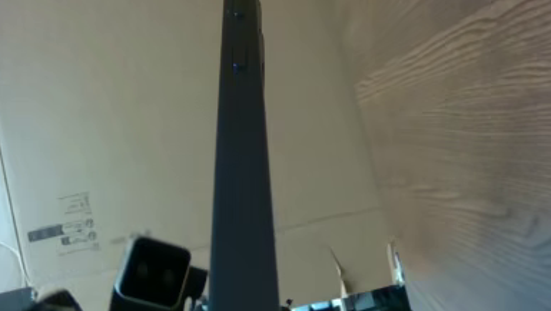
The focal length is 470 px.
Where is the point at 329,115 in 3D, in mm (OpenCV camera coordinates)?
(99, -74, 864)

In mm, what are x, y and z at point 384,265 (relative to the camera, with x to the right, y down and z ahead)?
(199, 203, 859)

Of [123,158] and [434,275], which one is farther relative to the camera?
[123,158]

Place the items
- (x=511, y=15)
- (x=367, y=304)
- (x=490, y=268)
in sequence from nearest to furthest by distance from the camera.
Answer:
1. (x=511, y=15)
2. (x=490, y=268)
3. (x=367, y=304)

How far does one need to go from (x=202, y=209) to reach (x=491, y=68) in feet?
1.875

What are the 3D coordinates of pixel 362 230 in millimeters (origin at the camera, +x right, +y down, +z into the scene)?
(159, 137, 859)

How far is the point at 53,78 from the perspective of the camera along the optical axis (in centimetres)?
81.9

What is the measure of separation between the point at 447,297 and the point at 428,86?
293mm

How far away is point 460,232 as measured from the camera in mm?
516

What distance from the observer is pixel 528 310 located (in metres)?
0.407

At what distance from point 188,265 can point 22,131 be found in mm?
646

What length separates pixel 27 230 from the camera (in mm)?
809

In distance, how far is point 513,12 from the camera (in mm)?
322

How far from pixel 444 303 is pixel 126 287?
0.486 metres

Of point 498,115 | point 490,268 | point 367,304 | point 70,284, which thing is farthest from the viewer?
point 367,304

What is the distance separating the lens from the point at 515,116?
35.2 cm

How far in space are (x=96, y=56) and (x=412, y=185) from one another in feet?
1.917

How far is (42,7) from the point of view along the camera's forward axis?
0.822m

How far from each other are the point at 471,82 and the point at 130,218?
61.9 centimetres

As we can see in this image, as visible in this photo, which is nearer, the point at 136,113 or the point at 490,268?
the point at 490,268

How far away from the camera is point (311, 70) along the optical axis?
864 millimetres

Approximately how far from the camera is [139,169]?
32.35 inches
